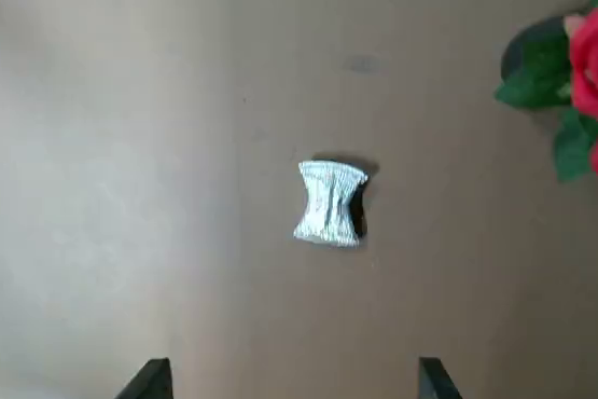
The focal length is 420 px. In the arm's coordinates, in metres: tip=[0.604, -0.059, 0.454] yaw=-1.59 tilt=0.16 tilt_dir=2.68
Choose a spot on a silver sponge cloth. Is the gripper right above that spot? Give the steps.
Silver sponge cloth: at (333, 182)
Where the gripper would land: (338, 174)
Offset right in the picture ≈ -0.007 m
Offset up in the picture ≈ -0.011 m
Picture right, in the arm's axes = (cos(yaw), sin(yaw)) = (cos(-1.59), sin(-1.59)) = (-0.019, -1.000)
Picture up, in the arm's axes = (-sin(yaw), cos(yaw)) = (1.000, -0.019)
Move = offset right × picture right + offset up × picture up = -0.007 × (-0.019, -1.000) + (-0.011) × (1.000, -0.019) = (-0.011, 0.007) m
Goal = tip + move = (0.604, -0.059) + (-0.011, 0.007) = (0.593, -0.052) m
Distance to move = √((-0.011)² + 0.007²) = 0.013 m
Lined up (within 0.02 m)? 0.013 < 0.02, so yes
